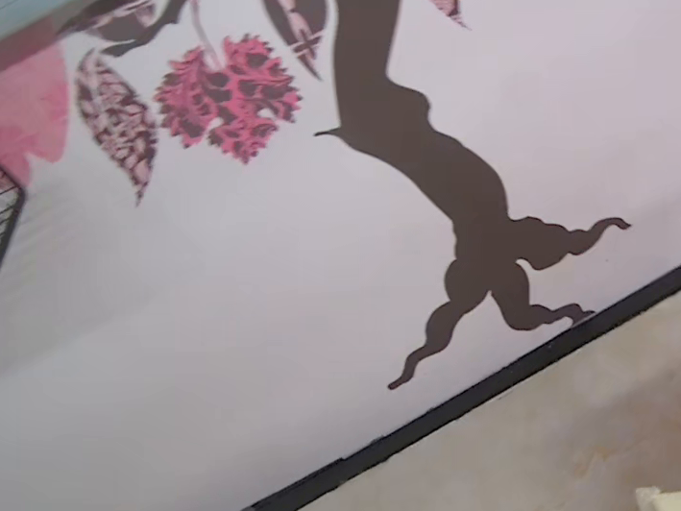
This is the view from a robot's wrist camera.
Work out how far the point at column 609, row 422 is from the point at column 649, row 365. I need it in inches.
=> 2.2 inches
hey which is further back, the point at column 649, row 365 or the point at column 384, row 16
=> the point at column 649, row 365
How much is the distance from the point at column 460, row 50 to the point at column 433, row 113 in inches?
=> 1.8 inches
In this picture, how far from the camera is the point at column 609, row 422 in inches?
=> 18.6 inches
